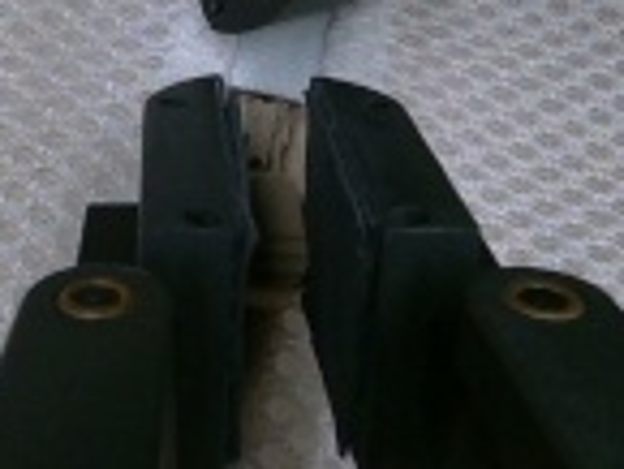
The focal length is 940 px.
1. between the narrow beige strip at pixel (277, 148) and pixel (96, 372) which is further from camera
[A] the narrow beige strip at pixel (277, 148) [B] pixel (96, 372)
A
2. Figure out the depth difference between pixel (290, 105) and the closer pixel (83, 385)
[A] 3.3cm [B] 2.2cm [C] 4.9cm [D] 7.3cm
C
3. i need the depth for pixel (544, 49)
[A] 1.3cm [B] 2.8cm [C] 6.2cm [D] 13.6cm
D
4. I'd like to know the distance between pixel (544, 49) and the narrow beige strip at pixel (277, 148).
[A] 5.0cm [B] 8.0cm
A
